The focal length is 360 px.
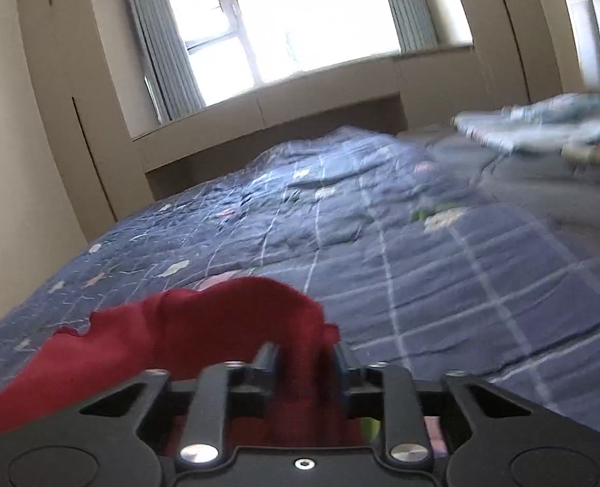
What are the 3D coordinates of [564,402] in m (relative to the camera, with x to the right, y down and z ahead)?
(0.123, 0.072, 0.121)

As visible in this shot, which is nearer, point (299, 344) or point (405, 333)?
point (299, 344)

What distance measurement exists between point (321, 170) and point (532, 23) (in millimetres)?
1783

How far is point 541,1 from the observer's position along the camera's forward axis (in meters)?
1.351

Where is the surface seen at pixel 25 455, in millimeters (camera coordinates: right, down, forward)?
(-50, 37, 42)

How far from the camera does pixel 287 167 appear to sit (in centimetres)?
96.9

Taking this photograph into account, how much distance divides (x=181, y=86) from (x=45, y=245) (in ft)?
4.122

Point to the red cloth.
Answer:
[186,346]

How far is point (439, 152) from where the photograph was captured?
0.800 metres

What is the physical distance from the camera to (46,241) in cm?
158.3

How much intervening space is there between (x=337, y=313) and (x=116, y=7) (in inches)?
96.31

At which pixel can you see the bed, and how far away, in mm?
(445, 279), 250 mm

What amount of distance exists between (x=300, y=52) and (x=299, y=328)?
234.3 cm

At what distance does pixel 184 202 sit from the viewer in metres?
1.087

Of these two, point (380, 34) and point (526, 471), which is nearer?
point (526, 471)

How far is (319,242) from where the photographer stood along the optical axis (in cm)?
39.8

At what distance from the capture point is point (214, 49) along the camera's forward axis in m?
2.126

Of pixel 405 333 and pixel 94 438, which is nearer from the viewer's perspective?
pixel 94 438

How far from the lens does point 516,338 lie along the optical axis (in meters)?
0.172
